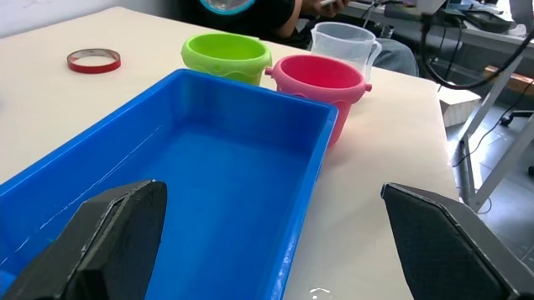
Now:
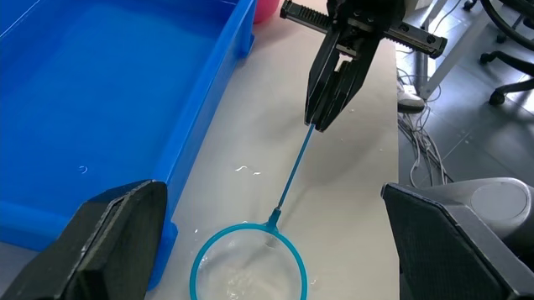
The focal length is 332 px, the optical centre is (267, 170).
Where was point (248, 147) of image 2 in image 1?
[325, 271]
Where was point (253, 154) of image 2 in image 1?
[329, 279]
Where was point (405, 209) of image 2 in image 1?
on the gripper
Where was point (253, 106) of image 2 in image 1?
[326, 228]
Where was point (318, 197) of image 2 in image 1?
out of view
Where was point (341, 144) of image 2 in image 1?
hidden
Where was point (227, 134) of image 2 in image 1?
[303, 256]
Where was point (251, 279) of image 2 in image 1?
out of view
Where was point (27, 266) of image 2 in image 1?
on the gripper
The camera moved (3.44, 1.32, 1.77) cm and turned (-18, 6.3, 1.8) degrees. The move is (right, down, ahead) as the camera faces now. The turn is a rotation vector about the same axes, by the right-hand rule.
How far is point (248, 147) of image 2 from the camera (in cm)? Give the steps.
In image 1: (325, 271)
Lens distortion: small
Corrected for the turn = (325, 271) rotated by (18, -6.3, -1.8) degrees = (287, 162)
Shift in x = 287 − 248 = 39 px
Pixels from centre = 287 − 267 = 20 px
Depth = (focal length × move right − pixels from centre × move ahead) ÷ shift = (332 × 3.44 − 20 × 1.77) ÷ 39 = (1142.08 − 35.4) ÷ 39 = 1106.68 ÷ 39 = 28.4 cm
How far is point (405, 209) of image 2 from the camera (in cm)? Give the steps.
In image 1: it moves with the camera, so can't triangulate
Estimated depth ≈ 8.7 cm
